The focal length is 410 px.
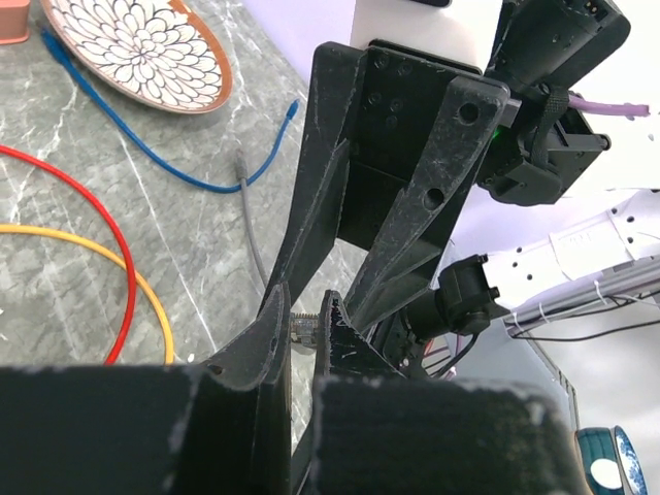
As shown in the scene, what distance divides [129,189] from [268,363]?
36.1cm

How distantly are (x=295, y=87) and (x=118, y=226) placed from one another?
1.430 ft

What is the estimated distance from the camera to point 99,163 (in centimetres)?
37.4

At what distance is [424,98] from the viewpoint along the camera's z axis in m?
0.16

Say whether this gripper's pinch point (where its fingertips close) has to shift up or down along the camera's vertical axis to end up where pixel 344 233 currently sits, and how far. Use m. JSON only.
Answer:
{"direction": "up", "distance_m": 0.027}

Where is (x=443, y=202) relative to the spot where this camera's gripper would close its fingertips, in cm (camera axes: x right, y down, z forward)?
(5.0, -3.6, 0.6)

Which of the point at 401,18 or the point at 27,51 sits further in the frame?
the point at 27,51

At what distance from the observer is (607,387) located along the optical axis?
0.93 metres

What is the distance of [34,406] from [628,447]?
889 mm

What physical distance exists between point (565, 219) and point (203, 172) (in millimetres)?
632

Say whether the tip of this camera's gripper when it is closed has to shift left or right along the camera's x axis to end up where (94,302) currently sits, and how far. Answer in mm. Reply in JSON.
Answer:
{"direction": "left", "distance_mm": 180}

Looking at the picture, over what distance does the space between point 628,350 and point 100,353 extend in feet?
3.32

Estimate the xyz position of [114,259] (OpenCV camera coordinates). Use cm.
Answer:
(-18.1, 0.8, 34.0)

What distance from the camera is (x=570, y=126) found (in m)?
0.27

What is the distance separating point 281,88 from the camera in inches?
25.69

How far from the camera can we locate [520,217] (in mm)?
755

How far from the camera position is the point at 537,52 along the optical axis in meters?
0.20

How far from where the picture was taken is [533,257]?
461 mm

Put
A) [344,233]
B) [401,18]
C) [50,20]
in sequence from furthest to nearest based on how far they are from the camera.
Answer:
[50,20]
[344,233]
[401,18]

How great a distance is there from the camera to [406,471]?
0.03m

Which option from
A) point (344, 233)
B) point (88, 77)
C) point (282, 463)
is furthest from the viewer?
point (88, 77)

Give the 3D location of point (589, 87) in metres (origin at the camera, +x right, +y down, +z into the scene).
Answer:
(0.378, -0.236, 0.578)

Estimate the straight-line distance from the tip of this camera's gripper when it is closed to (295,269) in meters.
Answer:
0.02

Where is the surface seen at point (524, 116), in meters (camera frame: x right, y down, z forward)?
(0.119, -0.081, 0.243)

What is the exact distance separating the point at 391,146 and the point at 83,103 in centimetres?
35.4

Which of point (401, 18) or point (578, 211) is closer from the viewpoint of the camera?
point (401, 18)

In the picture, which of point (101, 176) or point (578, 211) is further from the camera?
point (578, 211)
